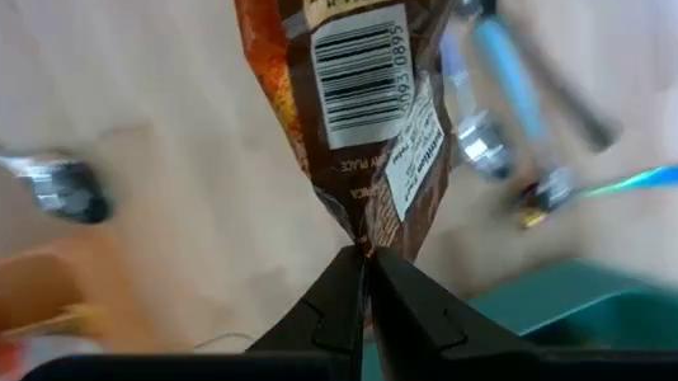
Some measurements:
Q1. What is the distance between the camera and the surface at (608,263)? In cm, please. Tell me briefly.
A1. About 33.7 centimeters.

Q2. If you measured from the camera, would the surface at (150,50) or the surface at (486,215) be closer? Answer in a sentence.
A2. That would be the surface at (150,50).

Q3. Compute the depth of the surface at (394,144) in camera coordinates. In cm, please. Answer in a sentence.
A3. I'd estimate 10.0 centimeters.

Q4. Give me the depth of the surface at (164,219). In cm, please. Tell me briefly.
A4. Looks like 27.3 centimeters.

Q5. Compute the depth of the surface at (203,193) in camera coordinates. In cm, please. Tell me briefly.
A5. Around 27.4 centimeters.

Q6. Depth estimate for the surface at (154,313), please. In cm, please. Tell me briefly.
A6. 28.4 centimeters, roughly.

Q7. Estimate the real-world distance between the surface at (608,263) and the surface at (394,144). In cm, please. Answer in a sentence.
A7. I get 32.3 centimeters.

